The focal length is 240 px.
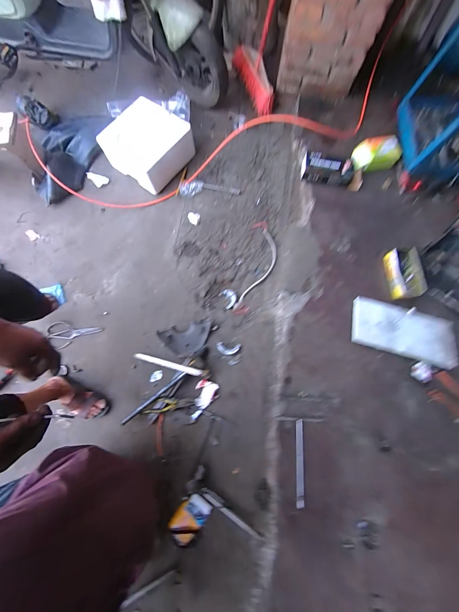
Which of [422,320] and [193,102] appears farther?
[193,102]

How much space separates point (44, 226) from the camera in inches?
43.60

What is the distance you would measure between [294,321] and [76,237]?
3.360ft

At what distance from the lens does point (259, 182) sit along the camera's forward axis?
113.5 centimetres

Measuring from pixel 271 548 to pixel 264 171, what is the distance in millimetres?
1436

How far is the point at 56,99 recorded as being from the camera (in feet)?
4.394

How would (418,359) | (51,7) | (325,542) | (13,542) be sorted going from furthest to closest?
(51,7) > (418,359) > (325,542) > (13,542)

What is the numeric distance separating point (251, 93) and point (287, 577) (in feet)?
6.387

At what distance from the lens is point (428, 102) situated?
1.138 metres

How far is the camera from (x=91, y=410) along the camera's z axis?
875mm

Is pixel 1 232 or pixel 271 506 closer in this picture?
pixel 271 506

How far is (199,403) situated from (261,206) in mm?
882

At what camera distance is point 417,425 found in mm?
874

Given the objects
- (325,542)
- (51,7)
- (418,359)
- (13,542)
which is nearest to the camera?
(13,542)

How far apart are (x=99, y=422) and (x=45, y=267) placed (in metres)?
0.698

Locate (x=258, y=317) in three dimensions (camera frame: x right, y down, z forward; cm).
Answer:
(12.0, 5.0, 100.8)

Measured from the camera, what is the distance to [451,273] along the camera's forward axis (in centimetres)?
100.0

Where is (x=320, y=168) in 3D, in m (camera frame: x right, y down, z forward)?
(0.388, -0.588, 1.040)

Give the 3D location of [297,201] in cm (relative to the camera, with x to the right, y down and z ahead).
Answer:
(30.3, -46.6, 108.1)

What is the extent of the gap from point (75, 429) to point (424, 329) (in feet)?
4.454

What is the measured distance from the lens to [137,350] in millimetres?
973

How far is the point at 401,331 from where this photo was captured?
92.2cm
